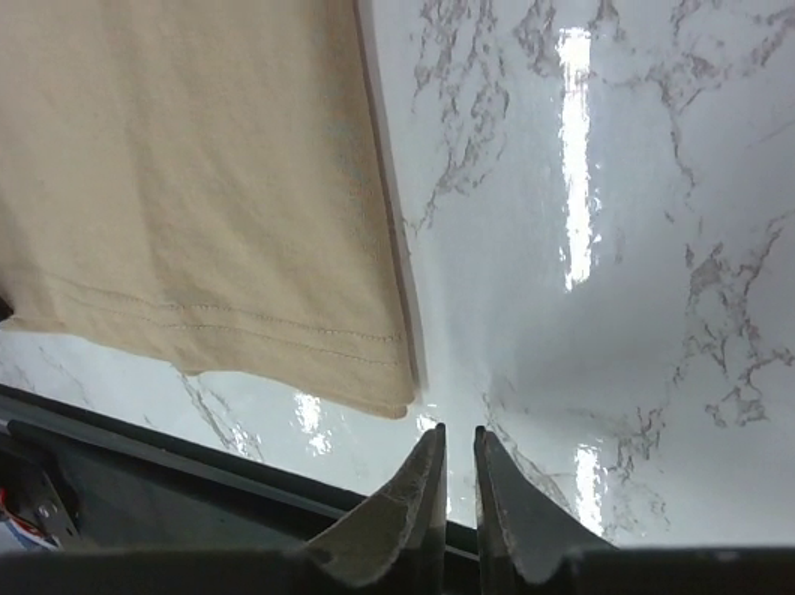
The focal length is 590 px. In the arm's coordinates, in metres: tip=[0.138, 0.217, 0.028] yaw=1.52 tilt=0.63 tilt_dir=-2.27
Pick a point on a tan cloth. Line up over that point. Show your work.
Tan cloth: at (188, 209)
Spot straight below the gripper: (494, 406)
Gap right in the picture: about -0.110 m
Gap up in the picture: about 0.043 m
Picture right, in the arm's axes = (cos(yaw), sin(yaw)) = (cos(1.52), sin(1.52)) = (0.051, 0.999)
Picture up, in the arm's axes = (-sin(yaw), cos(yaw)) = (-0.999, 0.051)
Move = gap right * picture right + gap up * picture up = -0.110 * (0.051, 0.999) + 0.043 * (-0.999, 0.051) = (-0.049, -0.108) m
New position = tip + move = (0.138, 0.217) + (-0.049, -0.108) = (0.089, 0.109) m
Distance to move = sqrt((-0.049)^2 + (-0.108)^2) = 0.119 m
Already lined up (within 0.02 m)? 0.119 >= 0.02, so no
